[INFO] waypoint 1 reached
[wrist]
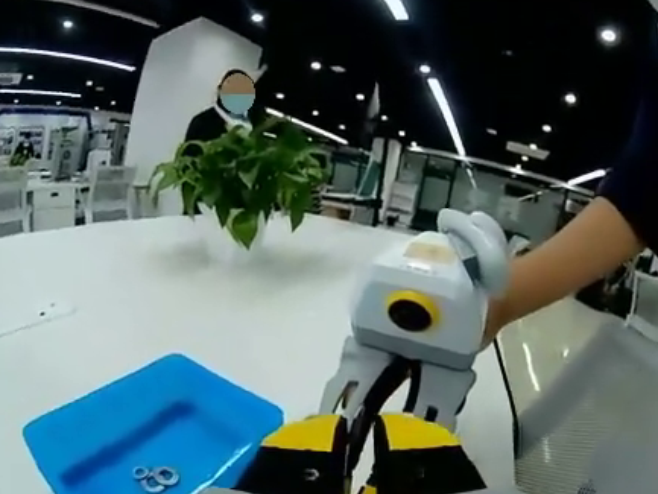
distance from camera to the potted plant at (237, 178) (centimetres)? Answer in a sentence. The camera's distance to the potted plant at (237, 178) comes out to 62.0cm.
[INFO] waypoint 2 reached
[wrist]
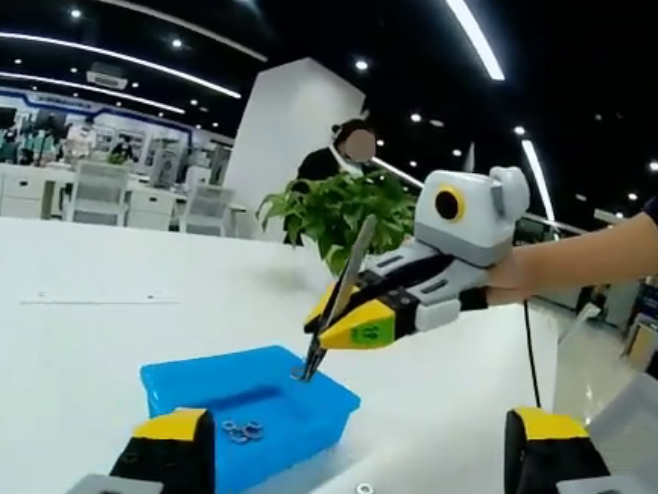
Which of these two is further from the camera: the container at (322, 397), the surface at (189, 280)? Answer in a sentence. Comparing how far the container at (322, 397) and the surface at (189, 280) are from the camera, the farther is the surface at (189, 280).
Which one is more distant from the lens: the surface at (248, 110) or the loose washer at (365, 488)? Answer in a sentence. In terms of distance to the camera, between the surface at (248, 110) and the loose washer at (365, 488) the larger belongs to the surface at (248, 110).
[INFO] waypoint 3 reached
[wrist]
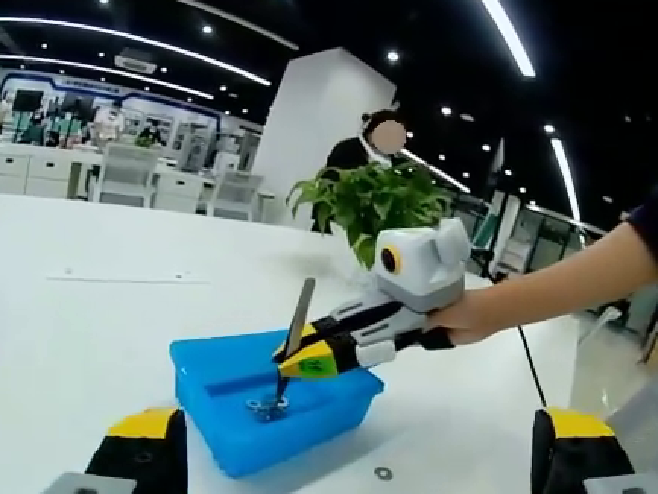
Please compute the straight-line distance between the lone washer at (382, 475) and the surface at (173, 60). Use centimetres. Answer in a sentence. Taking depth into account, the lone washer at (382, 475) and the surface at (173, 60) are 619.9cm apart.
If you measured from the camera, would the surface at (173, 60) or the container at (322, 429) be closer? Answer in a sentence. Comparing the surface at (173, 60) with the container at (322, 429), the nearer to the camera is the container at (322, 429).
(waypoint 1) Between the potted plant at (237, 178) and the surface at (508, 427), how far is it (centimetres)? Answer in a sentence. The 3D distance between the surface at (508, 427) and the potted plant at (237, 178) comes to 61.5cm.
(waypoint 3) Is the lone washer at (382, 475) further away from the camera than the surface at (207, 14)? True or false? false
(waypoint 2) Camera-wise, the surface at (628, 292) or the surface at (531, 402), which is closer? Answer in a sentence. Depth-wise, of the surface at (628, 292) and the surface at (531, 402), the nearer is the surface at (531, 402).
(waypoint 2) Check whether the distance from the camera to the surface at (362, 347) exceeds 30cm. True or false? false
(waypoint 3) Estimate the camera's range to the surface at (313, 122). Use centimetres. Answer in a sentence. The estimated depth of the surface at (313, 122) from the camera is 327.2cm.
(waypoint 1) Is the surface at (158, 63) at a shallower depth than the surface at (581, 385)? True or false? false
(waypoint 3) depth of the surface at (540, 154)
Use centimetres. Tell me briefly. The surface at (540, 154) lies at roughly 404.8cm from the camera.
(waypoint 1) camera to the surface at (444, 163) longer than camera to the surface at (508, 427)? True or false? true
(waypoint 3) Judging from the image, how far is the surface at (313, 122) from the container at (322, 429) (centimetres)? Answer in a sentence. Taking depth into account, the surface at (313, 122) and the container at (322, 429) are 338.7cm apart.
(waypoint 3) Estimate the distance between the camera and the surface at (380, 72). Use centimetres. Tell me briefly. From the lens, the surface at (380, 72) is about 368.3cm away.
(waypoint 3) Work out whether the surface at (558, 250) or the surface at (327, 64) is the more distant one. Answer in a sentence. Comparing the surface at (558, 250) with the surface at (327, 64), the object at greater depth is the surface at (558, 250).
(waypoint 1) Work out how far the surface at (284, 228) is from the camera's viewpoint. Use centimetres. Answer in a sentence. The surface at (284, 228) has a depth from the camera of 131.3cm.
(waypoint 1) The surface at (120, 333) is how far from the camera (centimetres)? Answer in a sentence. Looking through the camera, the surface at (120, 333) is about 34.1cm away.
